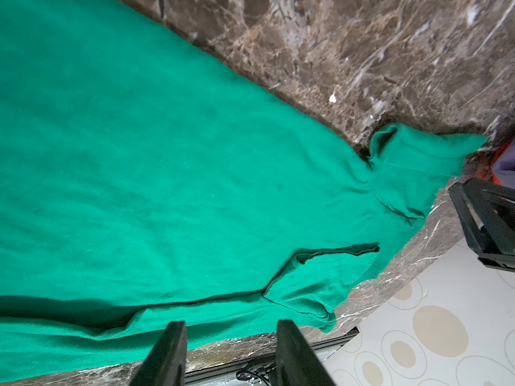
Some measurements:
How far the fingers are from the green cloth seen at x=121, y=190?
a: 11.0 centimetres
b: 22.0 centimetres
a

